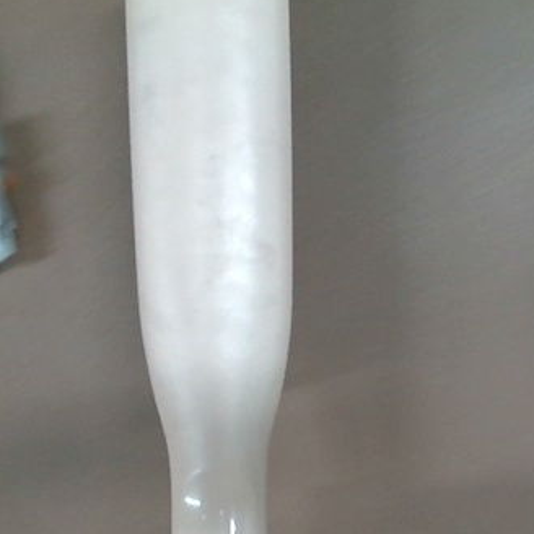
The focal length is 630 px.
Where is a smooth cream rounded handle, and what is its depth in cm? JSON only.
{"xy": [210, 70], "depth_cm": 12.7}
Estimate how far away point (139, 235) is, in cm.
13.9
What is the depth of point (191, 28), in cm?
12.6
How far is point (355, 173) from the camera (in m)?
0.195
